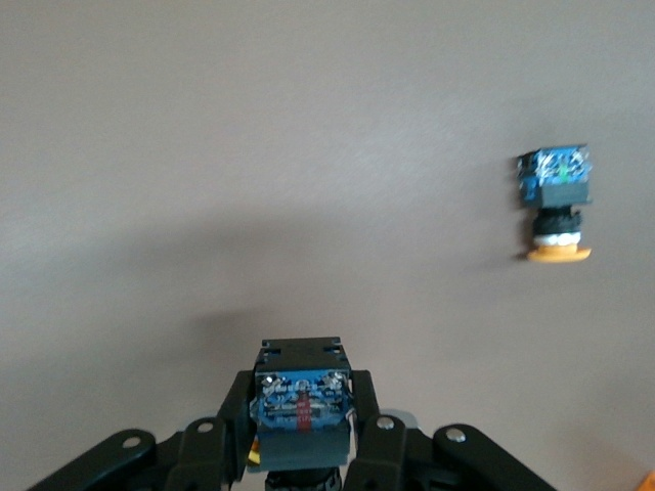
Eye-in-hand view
In camera coordinates, pixel (75, 416) has a depth of 0.290 m.
In camera coordinates, the button seen at (303, 409) has a depth of 0.137 m.
In camera coordinates, pixel (602, 159) has a depth of 0.290 m.
In camera coordinates, pixel (290, 240) has a depth of 0.284 m.
In camera coordinates, pixel (440, 254) has a depth of 0.291 m.
In camera coordinates, pixel (577, 292) has a depth of 0.301 m.
